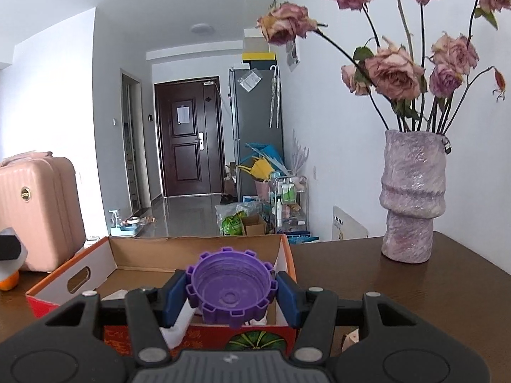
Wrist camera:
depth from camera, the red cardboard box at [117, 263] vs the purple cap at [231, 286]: farther
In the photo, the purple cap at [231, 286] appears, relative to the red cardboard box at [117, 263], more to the right.
